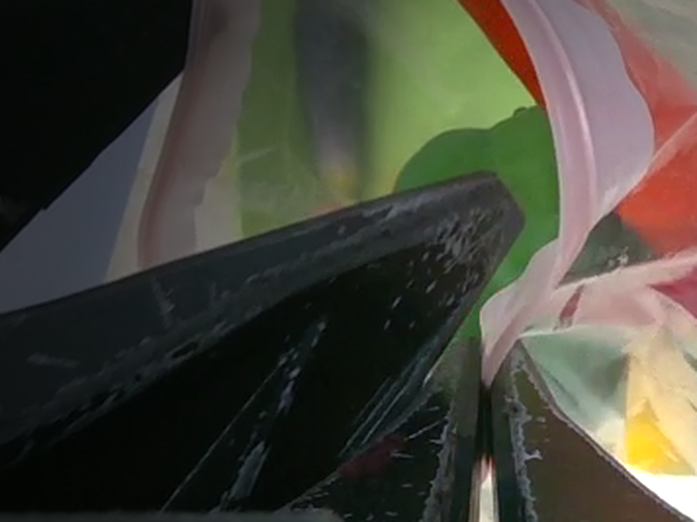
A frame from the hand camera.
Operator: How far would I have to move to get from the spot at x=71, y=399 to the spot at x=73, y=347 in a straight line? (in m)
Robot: 0.006 m.
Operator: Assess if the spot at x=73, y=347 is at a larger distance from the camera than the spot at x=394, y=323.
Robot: No.
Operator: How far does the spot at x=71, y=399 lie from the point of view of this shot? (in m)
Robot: 0.082 m.
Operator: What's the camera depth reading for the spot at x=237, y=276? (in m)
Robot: 0.096 m.
